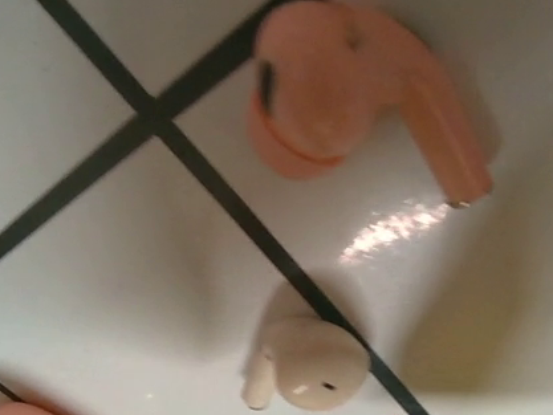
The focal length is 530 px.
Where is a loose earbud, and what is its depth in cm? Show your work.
Position in the image: (309, 365)
Endpoints: (304, 408), (307, 318)
Apparent size = sqrt((307 - 304)^2 + (408 - 318)^2) = 90 px
Real size ≈ 1.5 cm
Distance from the camera = focal length * real size / apparent size = 530 * 1.5 / 90 = 8.8 cm
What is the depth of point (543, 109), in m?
0.061
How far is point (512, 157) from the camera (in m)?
0.065
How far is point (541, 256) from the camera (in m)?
0.073
